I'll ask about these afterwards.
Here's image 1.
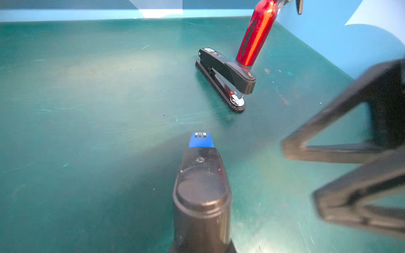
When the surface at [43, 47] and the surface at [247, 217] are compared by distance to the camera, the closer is the surface at [247, 217].
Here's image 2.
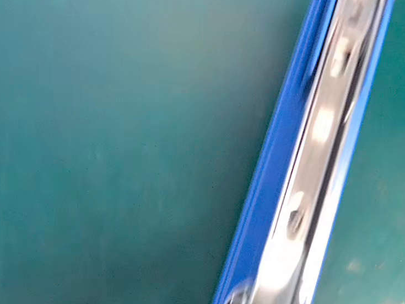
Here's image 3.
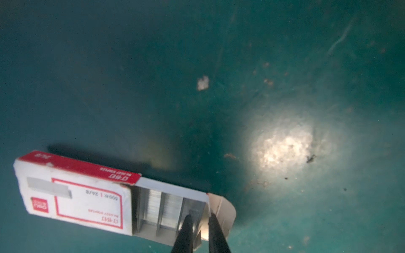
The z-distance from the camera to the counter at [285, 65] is 0.06 metres.
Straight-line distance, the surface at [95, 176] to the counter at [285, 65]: 0.11 metres.
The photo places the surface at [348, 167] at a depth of 0.08 metres.
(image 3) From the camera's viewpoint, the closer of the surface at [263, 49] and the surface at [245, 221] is the surface at [263, 49].
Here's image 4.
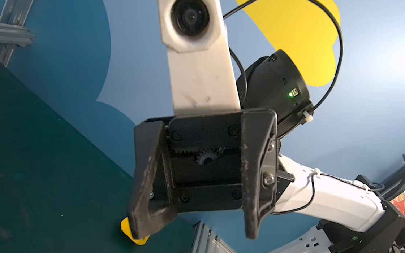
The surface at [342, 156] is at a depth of 0.60 metres.
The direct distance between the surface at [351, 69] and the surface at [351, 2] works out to 0.13 metres.
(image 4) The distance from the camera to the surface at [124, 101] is 0.64 metres.
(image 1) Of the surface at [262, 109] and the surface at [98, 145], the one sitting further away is the surface at [262, 109].
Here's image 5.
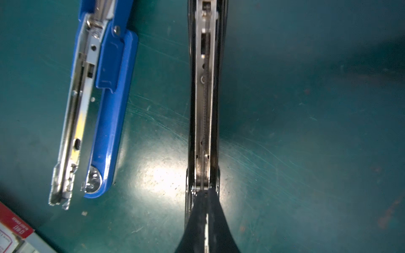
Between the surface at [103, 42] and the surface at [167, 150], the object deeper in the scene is the surface at [167, 150].
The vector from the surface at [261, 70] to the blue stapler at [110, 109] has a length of 0.14 metres.
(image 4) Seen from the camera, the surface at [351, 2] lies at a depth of 0.53 metres.
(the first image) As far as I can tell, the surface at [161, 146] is 0.20 metres from the camera.
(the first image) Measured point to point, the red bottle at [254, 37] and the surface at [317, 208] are 0.33 metres apart.
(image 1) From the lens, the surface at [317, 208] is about 0.08 metres away.
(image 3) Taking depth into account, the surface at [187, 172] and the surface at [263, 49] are 0.07 metres apart.
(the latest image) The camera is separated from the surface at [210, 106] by 0.09 metres.
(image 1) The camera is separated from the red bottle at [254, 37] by 0.30 metres.
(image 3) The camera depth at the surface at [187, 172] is 0.09 metres.
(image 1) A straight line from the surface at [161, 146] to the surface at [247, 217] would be 0.14 metres long.
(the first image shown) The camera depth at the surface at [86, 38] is 0.29 metres.
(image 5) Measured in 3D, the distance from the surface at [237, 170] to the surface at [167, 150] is 0.07 metres.
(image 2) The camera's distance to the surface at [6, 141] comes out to 0.16 metres.
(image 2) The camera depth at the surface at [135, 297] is 0.15 metres.
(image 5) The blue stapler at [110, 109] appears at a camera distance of 0.12 metres.
